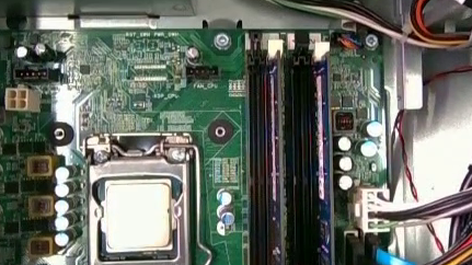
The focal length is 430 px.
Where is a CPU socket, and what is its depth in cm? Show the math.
Location: (144, 193)
Endpoints: (88, 211), (190, 211)
Apparent size = 190 - 88 = 102 px
Real size ≈ 4.6 cm
Depth = focal length × real size / apparent size = 430 × 4.6 / 102 = 19.4 cm
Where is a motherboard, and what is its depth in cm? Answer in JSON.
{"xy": [114, 184], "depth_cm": 19.8}
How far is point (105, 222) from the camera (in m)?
0.198
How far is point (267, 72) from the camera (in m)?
0.203
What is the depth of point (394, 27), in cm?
20.3
